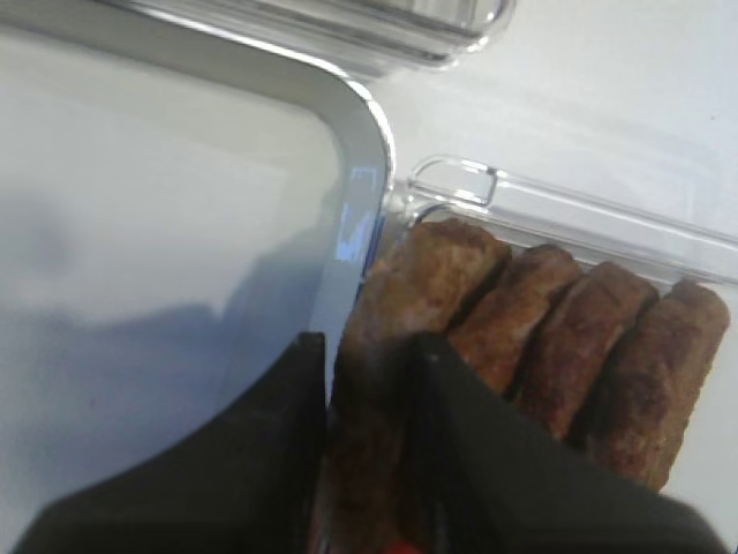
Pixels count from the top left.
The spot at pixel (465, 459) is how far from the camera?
7.0 cm
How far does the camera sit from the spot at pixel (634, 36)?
18.9 cm
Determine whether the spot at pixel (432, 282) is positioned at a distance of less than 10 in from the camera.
yes
